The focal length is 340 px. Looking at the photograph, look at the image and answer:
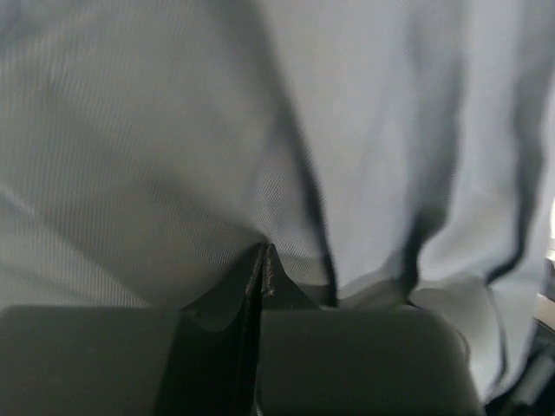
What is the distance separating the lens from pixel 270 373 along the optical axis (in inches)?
1.20

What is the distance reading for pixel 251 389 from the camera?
0.236ft

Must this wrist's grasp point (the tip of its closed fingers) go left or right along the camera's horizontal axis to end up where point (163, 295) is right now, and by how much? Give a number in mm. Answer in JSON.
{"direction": "left", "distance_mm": 36}

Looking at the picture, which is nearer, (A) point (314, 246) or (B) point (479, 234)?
(A) point (314, 246)

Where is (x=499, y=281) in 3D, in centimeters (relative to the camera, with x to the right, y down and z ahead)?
(12.3, 3.9, 18.7)

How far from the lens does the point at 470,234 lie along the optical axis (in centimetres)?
17.2

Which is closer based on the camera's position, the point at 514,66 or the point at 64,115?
the point at 64,115

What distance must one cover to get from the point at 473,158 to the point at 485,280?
72 millimetres

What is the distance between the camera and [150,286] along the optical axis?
4.79 inches

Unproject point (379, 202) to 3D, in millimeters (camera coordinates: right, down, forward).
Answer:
(45, -4, 151)

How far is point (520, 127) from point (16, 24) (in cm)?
20.5

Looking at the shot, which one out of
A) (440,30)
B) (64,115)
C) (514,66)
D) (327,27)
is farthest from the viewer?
(514,66)

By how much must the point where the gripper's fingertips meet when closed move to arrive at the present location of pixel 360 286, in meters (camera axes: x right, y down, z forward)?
(0.046, 0.019, 0.014)

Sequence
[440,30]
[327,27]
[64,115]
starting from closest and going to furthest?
[64,115]
[327,27]
[440,30]

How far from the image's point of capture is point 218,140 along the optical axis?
118 millimetres

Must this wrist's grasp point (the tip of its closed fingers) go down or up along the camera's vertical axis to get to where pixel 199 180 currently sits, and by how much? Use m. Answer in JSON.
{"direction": "up", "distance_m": 0.027}

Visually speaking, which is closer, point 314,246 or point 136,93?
point 136,93

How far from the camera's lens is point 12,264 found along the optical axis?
0.100m

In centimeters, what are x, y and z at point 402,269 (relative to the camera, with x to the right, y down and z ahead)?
(6.3, 2.9, 17.0)

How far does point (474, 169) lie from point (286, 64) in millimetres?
109

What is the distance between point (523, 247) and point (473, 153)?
0.226 feet

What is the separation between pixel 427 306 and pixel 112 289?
14.9 centimetres

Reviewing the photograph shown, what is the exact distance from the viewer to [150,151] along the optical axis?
10.9cm

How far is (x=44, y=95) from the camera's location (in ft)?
0.303

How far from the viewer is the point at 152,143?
4.28 inches

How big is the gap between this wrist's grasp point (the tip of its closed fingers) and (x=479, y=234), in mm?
112
